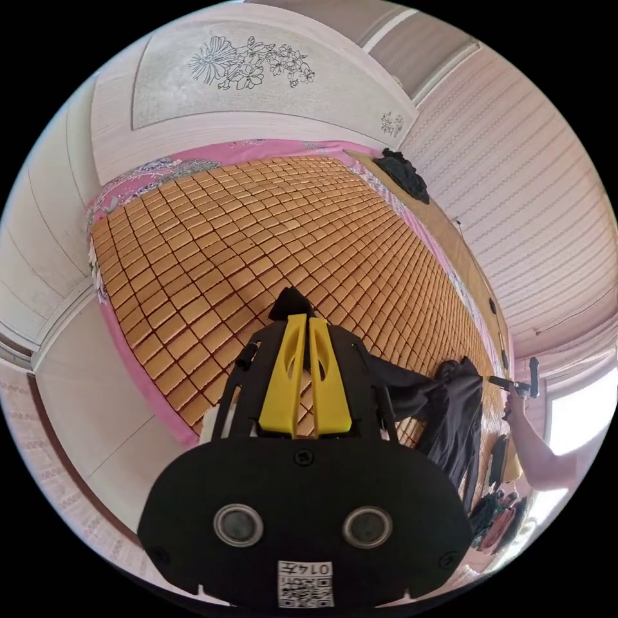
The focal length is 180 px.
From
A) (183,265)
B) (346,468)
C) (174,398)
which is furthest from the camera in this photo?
(183,265)

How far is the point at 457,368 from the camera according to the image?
415 millimetres

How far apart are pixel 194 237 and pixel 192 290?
4.18 inches

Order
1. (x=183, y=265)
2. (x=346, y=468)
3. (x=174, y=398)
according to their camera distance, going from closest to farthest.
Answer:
(x=346, y=468)
(x=174, y=398)
(x=183, y=265)

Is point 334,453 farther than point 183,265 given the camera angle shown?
No

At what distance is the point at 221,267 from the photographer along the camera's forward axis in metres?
0.266

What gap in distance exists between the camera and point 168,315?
208 millimetres

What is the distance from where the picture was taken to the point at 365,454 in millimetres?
46

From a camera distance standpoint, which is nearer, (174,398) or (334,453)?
(334,453)

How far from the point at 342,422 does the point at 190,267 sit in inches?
11.73

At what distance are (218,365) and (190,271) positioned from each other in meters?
0.152

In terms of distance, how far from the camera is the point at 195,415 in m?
0.179

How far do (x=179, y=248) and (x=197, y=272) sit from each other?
63 millimetres

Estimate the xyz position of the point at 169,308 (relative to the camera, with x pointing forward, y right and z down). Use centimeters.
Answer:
(21.1, -20.2, -0.9)

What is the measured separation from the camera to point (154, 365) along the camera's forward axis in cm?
17.8

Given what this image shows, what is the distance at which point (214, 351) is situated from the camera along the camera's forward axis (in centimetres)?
22.1

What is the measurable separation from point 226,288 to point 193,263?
0.073 meters

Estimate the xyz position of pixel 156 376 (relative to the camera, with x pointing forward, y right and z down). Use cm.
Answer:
(17.5, -20.1, 8.0)

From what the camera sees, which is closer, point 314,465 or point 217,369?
point 314,465

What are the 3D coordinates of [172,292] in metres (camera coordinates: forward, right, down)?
(0.220, -0.205, -0.033)

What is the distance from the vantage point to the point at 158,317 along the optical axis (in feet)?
0.655

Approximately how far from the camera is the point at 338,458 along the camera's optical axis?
0.045 m

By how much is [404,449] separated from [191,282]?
30.4 centimetres
